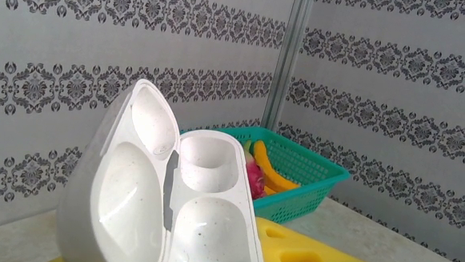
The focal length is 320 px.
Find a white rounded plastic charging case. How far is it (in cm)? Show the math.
Position in the image: (154, 215)
Edges: (81, 159), (263, 261)
Size in the image = sqrt((263 - 81)^2 + (261 - 159)^2) = 209 px
Real size: about 4.1 cm
Distance = focal length * real size / size in the image = 320 * 4.1 / 209 = 6.3 cm
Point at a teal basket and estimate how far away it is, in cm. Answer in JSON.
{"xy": [297, 163], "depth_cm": 71.7}
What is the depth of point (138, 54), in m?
0.53
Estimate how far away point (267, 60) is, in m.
0.83
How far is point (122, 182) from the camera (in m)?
0.06
